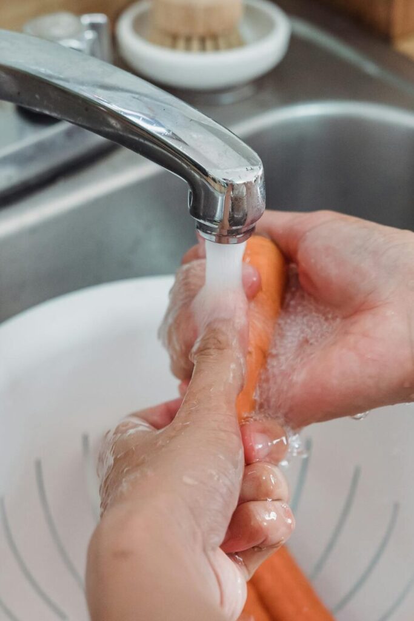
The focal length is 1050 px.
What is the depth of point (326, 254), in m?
0.486
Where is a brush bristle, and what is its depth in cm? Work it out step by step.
Pixel: (197, 41)
Endpoints: (148, 40), (242, 42)
Size in the image = √((242 - 148)² + (42 - 40)²) = 94 px
Real size ≈ 5.5 cm
Distance = focal length · real size / size in the image = 1050 · 5.5 / 94 = 61.4 cm
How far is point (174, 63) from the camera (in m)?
0.597
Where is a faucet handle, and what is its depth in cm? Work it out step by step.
Pixel: (75, 32)
Endpoints: (26, 22), (111, 40)
Size in the image = √((111 - 26)² + (40 - 22)²) = 87 px
Real size ≈ 4.7 cm
Distance = focal length · real size / size in the image = 1050 · 4.7 / 87 = 56.7 cm
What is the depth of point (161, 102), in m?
0.386
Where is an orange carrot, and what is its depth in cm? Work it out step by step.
Pixel: (261, 313)
Endpoints: (244, 418), (268, 239)
Size in the image = √((268 - 244)² + (418 - 239)²) = 181 px
Real size ≈ 8.3 cm
Distance = focal length · real size / size in the image = 1050 · 8.3 / 181 = 48.1 cm
